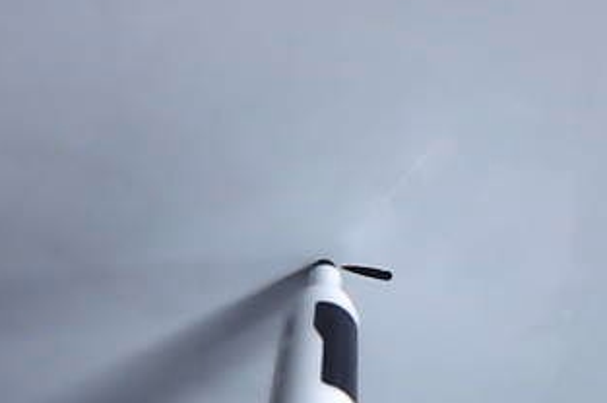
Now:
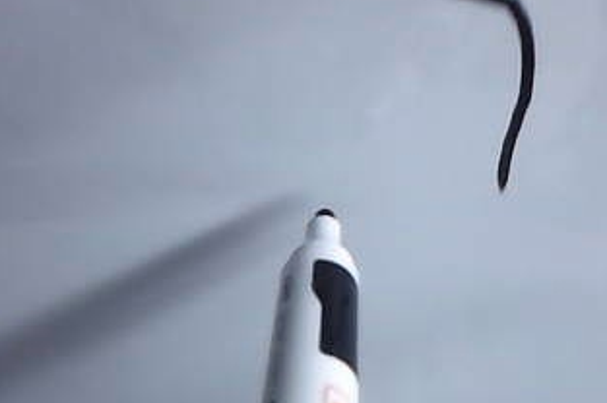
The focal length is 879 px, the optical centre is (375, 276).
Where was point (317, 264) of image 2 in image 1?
moved
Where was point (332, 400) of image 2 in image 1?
moved
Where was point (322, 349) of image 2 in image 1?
moved
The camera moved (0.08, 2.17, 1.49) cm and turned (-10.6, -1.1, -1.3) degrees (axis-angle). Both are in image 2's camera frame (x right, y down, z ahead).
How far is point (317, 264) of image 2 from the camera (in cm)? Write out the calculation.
Same point in image 1: it moved, so can't triangulate
Depth ~ 15.6 cm
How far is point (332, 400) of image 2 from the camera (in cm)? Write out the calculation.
Same point in image 1: it moved, so can't triangulate
Depth ~ 12.7 cm
